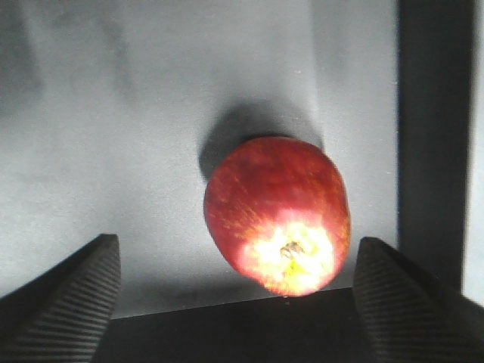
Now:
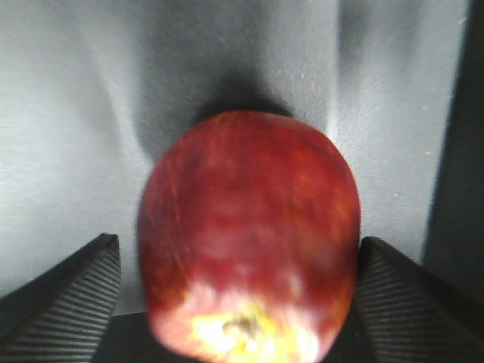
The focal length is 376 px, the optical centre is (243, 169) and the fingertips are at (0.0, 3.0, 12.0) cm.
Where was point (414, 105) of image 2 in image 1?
[373, 138]
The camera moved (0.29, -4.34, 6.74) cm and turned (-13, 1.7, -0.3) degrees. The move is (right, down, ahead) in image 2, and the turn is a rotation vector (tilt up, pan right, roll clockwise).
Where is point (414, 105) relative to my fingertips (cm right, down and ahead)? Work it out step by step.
In image 1: (373, 138)
Lens distortion: small
Without the rotation = (373, 138) rotated by (13, -1.7, 0.3) degrees = (367, 50)
Disparity in y = 50 - 105 = -55 px
Pixels from centre = 50 - 169 = -119 px
Depth = (focal length · move down - pixels from centre · move ahead) / disparity = (376 · (-4.34) - (-119) · 6.74) / (-55) = (-1631.84 - (-802.06)) / (-55) = -829.78 / (-55) = 15.1 cm
Right of the camera = (x - centre x) · depth / focal length = (414 - 243) · 15.1 / 376 = 6.9 cm
Down from the camera = (y - centre y) · depth / focal length = (105 - 169) · 15.1 / 376 = -2.6 cm
From the fingertips = (right, down, depth) - fingertips = (6.9, -2.6, 15.1) - (0.0, 3.0, 12.0) = (6.9, -5.6, 3.1) cm
If I closed now, would that point be between the fingertips? no
